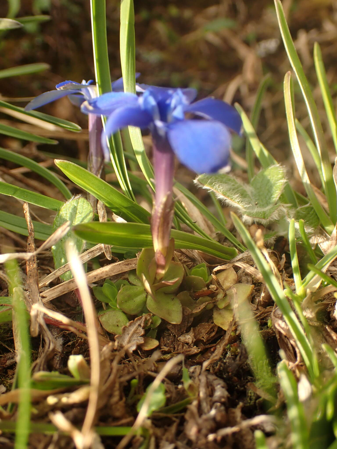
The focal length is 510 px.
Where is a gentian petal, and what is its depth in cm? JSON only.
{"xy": [200, 144], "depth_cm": 6.5}
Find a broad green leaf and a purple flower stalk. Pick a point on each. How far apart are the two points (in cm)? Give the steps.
Broad green leaf: at (145, 238), depth ~ 8.7 cm
Purple flower stalk: at (171, 139), depth ~ 6.7 cm
Difference in the image plane ~ 1.4 cm
Depth difference = 8.7 - 6.7 = 2.0 cm
Distance = sqrt(difference in the image plane**2 + depth difference**2) = sqrt(1.4**2 + 2.0**2) = 2.4 cm
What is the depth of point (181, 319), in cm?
8.8
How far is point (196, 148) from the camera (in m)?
0.065
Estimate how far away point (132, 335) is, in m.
0.087
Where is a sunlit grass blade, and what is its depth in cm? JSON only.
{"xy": [280, 299], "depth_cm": 7.5}
